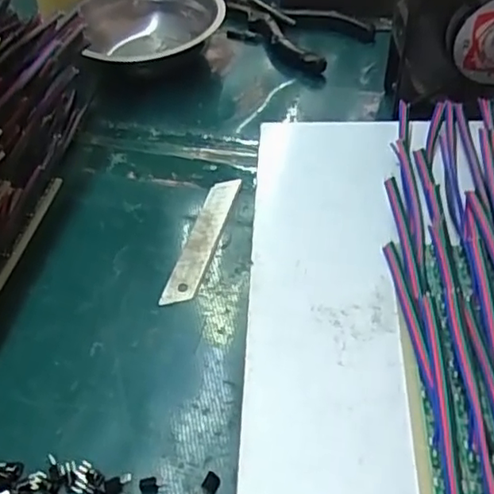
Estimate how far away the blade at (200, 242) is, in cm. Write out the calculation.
Endpoints: (230, 180), (174, 304)
Real span ≈ 7.9 cm
Span in pixels = √((230 - 174)² + (304 - 180)²) = 136 px
Focal length ≈ 600 px
Distance = focal length · real span / span in pixels = 600 · 7.9 / 136 = 34.9 cm
